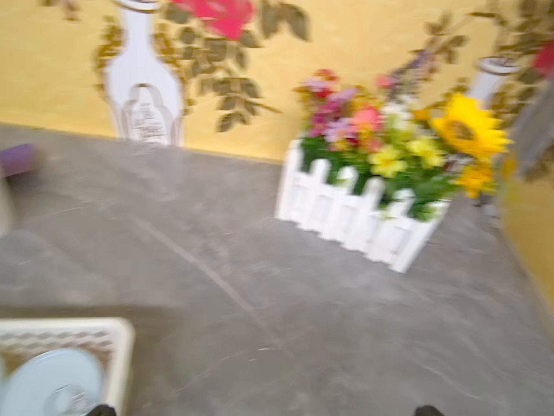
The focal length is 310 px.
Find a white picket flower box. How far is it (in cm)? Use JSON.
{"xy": [344, 217], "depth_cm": 44.3}
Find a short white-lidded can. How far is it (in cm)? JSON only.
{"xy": [53, 389], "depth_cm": 24.6}
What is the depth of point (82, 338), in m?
0.273
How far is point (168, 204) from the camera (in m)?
0.485
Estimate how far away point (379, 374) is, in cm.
35.7
